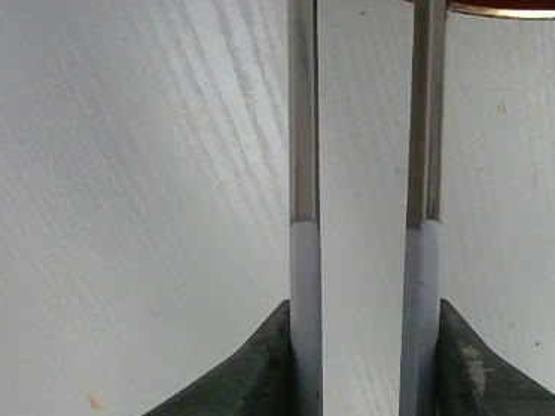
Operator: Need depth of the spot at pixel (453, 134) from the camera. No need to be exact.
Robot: 224 mm
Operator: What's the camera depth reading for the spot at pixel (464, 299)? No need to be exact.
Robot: 254 mm
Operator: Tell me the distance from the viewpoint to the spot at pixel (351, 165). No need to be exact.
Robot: 232 mm
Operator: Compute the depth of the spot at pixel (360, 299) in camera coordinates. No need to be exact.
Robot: 257 mm
